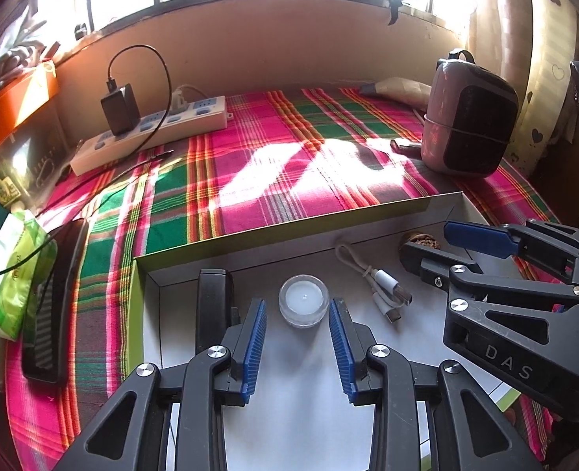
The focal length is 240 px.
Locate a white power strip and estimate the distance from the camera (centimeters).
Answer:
(147,133), 25.8 centimeters

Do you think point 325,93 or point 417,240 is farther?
point 325,93

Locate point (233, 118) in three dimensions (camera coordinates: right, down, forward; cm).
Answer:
(-8.0, -16.7, 31.1)

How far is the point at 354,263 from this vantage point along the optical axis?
0.154 metres

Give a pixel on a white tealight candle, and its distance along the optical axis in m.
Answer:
[303, 299], 0.125 m

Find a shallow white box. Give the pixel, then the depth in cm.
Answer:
(297, 226), 14.1 cm

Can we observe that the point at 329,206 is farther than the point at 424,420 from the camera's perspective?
Yes

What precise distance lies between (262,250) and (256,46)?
0.399 metres

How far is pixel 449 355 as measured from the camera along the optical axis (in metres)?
0.114

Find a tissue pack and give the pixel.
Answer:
(17, 275)

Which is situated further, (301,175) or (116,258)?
(301,175)

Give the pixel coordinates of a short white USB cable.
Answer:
(380,287)

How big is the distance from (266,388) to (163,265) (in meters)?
0.093

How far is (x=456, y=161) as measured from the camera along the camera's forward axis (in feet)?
0.663

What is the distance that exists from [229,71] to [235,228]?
352mm

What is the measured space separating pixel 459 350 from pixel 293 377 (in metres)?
0.085

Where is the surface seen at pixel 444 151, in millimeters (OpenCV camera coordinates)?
(156, -86, 199)

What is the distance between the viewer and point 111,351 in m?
0.118

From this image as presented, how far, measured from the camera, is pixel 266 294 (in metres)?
0.145

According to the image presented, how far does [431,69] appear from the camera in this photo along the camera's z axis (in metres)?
0.399

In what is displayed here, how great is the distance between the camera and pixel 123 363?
0.370ft

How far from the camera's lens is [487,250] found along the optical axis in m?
0.117
